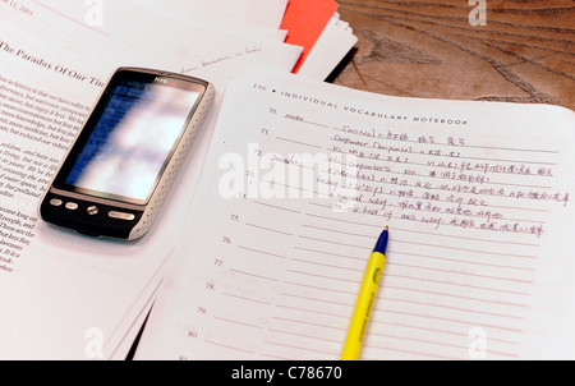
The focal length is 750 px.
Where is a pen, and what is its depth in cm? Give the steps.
Position in the image: (366, 299)
Edges: (348, 359), (386, 226)
Size in the image = sqrt((386 - 348)^2 + (359 - 226)^2) = 138 px
Physical size ≈ 7.5 cm
Distance from the camera = focal length * physical size / size in the image = 750 * 7.5 / 138 = 40.8 cm
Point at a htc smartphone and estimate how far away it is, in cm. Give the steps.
Position in the image: (128, 154)
Edges: (73, 229), (184, 76)
Size in the image = sqrt((184 - 73)^2 + (229 - 76)^2) = 189 px
Physical size ≈ 11.6 cm
Distance from the camera = focal length * physical size / size in the image = 750 * 11.6 / 189 = 46.0 cm
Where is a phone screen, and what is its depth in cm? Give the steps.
Position in the image: (130, 139)
Edges: (88, 193), (176, 81)
Size in the image = sqrt((176 - 88)^2 + (193 - 81)^2) = 142 px
Physical size ≈ 8.9 cm
Distance from the camera = focal length * physical size / size in the image = 750 * 8.9 / 142 = 47.0 cm
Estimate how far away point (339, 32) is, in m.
0.527
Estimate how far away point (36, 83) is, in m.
0.495
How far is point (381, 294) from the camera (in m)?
0.417
